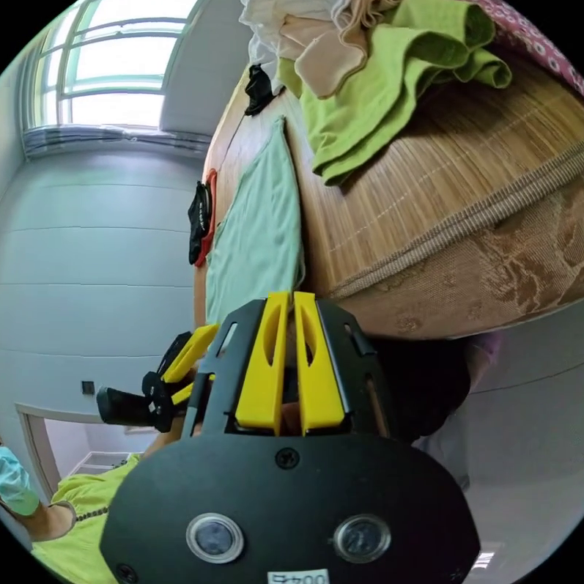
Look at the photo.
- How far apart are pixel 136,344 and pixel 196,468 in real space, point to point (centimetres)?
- 182.3 cm
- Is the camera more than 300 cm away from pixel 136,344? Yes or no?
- no
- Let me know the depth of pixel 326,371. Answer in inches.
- 2.9 in
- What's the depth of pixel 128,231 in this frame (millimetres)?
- 1548 mm
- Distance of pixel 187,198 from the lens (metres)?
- 1.937 m
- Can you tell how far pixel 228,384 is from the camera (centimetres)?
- 6.8 cm
